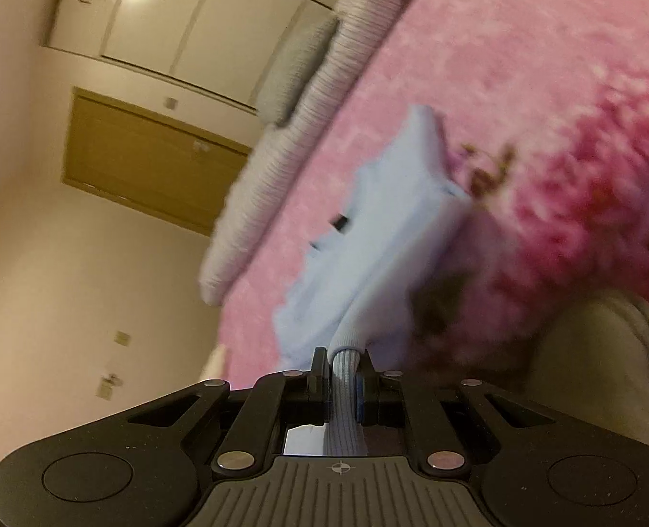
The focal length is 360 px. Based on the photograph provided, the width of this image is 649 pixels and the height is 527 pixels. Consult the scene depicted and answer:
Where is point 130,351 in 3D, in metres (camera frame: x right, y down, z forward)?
(-1.192, 0.525, 1.900)

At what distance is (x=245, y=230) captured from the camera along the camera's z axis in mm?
1247

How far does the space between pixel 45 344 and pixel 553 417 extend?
2369 millimetres

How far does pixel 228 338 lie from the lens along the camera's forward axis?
1.235 metres

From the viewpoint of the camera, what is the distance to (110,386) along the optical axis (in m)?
1.695

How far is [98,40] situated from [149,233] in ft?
5.151

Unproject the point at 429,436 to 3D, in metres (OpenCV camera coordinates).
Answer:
(0.021, 0.035, 0.063)

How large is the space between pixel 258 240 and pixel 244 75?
1458mm

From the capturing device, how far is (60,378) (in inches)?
60.97

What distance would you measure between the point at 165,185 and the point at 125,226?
0.458 meters

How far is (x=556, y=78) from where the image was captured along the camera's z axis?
0.263 meters

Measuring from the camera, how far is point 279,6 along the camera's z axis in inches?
70.33

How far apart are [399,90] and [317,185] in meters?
0.347

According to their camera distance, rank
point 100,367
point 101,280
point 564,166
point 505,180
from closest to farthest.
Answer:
1. point 564,166
2. point 505,180
3. point 100,367
4. point 101,280

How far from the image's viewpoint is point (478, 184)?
1.095 ft

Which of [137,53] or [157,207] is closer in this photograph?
[137,53]

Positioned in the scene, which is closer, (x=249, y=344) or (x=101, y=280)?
(x=249, y=344)

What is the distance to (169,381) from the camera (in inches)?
75.09

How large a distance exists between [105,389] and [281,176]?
1.599m

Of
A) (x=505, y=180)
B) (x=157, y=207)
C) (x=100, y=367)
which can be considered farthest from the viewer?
(x=157, y=207)

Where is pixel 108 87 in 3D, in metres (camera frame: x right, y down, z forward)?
(-1.583, -1.278, 2.010)

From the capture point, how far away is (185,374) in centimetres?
199.2

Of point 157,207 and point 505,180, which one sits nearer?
point 505,180
